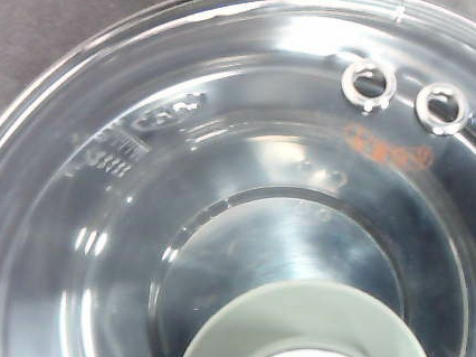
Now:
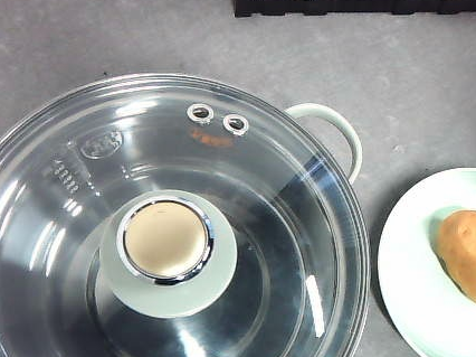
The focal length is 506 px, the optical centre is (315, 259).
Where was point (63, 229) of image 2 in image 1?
[108, 233]
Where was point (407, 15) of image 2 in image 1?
out of view
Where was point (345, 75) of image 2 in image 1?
out of view
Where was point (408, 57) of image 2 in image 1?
out of view
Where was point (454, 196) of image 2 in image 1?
out of view
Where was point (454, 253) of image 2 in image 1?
out of view
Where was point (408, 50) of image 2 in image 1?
out of view
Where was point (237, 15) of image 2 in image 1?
out of view
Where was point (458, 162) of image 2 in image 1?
out of view
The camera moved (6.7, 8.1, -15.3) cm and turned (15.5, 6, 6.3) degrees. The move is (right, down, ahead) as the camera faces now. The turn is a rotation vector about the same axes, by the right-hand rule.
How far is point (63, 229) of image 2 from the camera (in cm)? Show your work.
In image 1: (108, 233)
Lens distortion: small
Without the rotation = (108, 233) rotated by (-15.5, -6, -6.3) degrees = (42, 402)
Shift in y = 402 − 229 = 173 px
Pixels from centre = 402 − 259 = 143 px
Depth = (focal length × move down − pixels from centre × move ahead) / shift = (506 × 8.1 − 143 × (-15.3)) / 173 = (4098.6 − (-2187.9)) / 173 = 6286.5 / 173 = 36.3 cm
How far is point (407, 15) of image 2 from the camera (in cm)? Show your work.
In image 1: out of view, so can't triangulate
Depth by eye ≈ 55.3 cm
